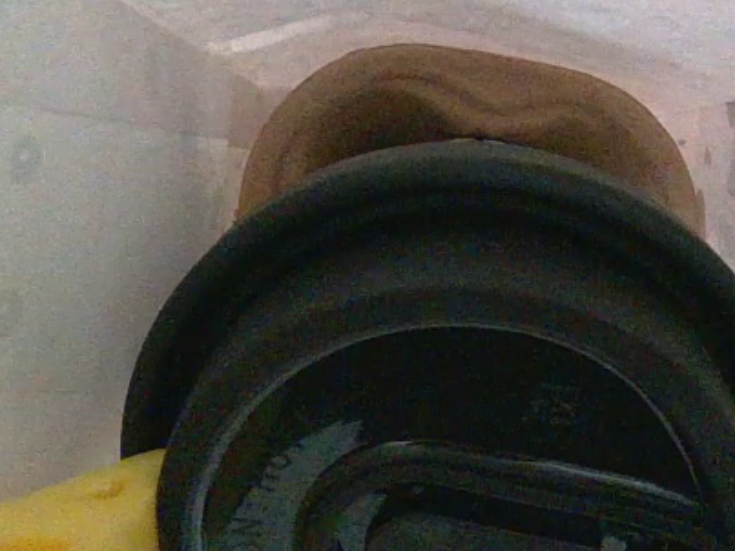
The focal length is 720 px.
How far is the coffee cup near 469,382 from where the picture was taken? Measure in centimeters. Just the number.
7.6

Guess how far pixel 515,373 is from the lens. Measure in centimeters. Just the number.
7.5

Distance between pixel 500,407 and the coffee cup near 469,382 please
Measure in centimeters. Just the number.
0.4

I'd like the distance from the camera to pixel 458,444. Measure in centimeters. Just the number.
7.8

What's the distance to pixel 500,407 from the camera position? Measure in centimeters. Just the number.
7.6

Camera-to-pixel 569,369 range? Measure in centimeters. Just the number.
7.4

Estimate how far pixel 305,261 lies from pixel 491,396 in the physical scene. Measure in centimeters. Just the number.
2.7

